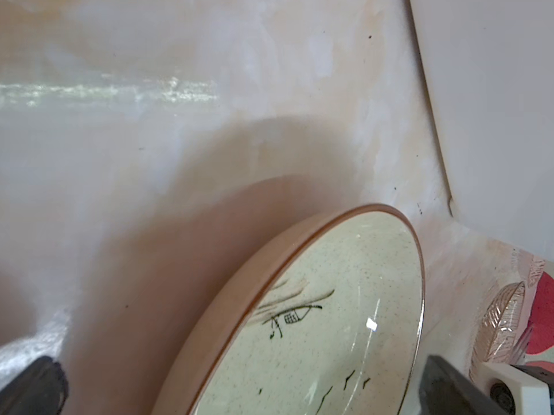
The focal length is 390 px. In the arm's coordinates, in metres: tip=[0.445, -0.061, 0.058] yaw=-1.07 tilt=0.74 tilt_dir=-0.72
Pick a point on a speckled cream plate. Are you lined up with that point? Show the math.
Speckled cream plate: pixel (276, 407)
Going straight down, the gripper lands at: (201, 343)
Error right in the picture ≈ 0.061 m
Error up in the picture ≈ -0.081 m
Picture right, in the arm's axes = (cos(yaw), sin(yaw)) = (cos(-1.07), sin(-1.07)) = (0.480, -0.877)
Picture up, in the arm's axes = (-sin(yaw), cos(yaw)) = (0.877, 0.480)
Move = error right × picture right + error up × picture up = 0.061 × (0.480, -0.877) + (-0.081) × (0.877, 0.480) = (-0.042, -0.092) m
Goal = tip + move = (0.445, -0.061) + (-0.042, -0.092) = (0.403, -0.153) m
Distance to move = √((-0.042)² + (-0.092)²) = 0.101 m
Lined up (within 0.02 m)? 0.101 ≥ 0.02, so no
